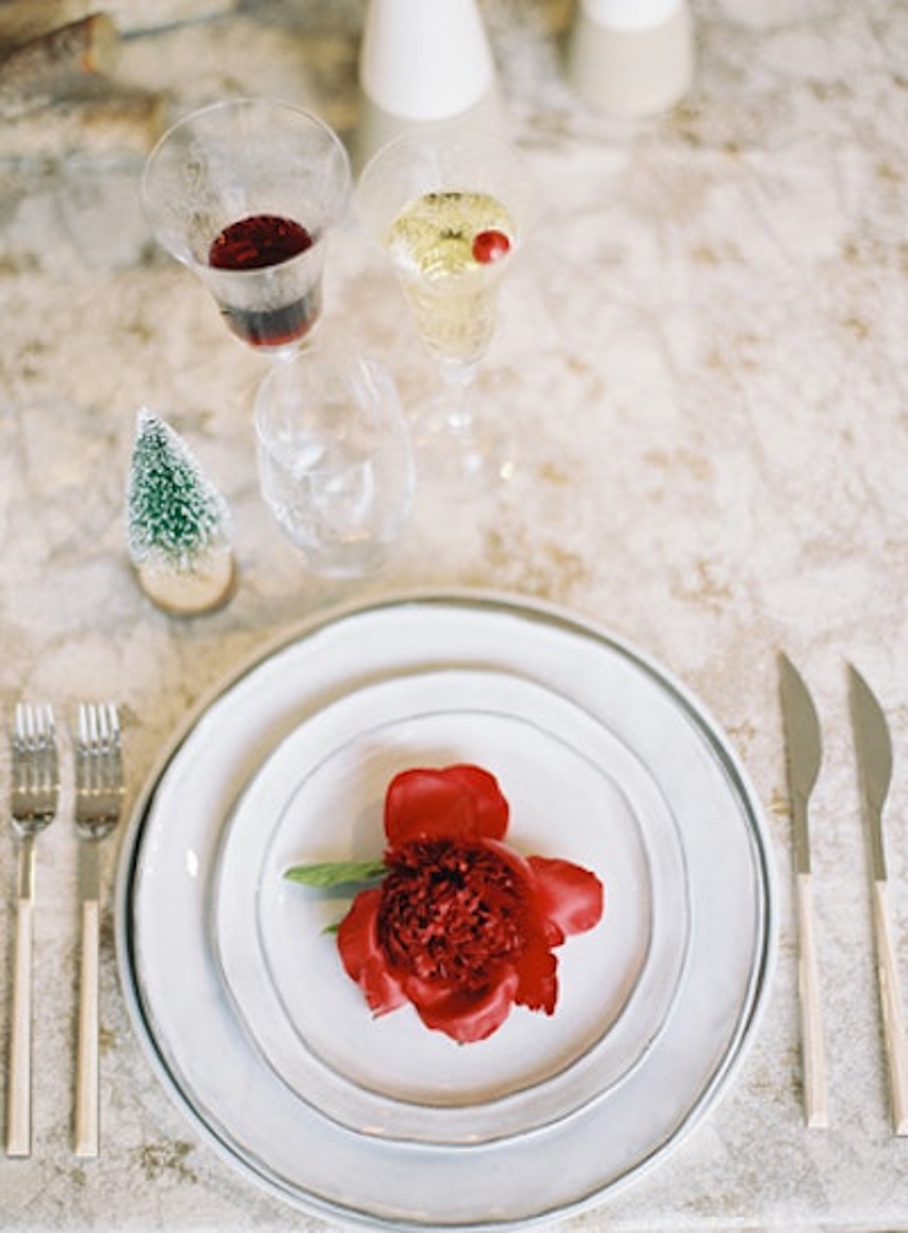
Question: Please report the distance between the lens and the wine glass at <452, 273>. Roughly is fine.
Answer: about 0.90 meters

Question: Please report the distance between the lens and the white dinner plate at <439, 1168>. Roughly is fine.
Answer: about 0.81 meters

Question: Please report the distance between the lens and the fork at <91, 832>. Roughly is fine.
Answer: about 0.87 meters

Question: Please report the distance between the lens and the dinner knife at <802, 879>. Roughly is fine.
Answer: about 0.86 meters

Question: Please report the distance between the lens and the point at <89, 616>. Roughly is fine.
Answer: about 0.93 meters

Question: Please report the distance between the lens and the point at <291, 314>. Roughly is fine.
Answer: about 0.92 meters

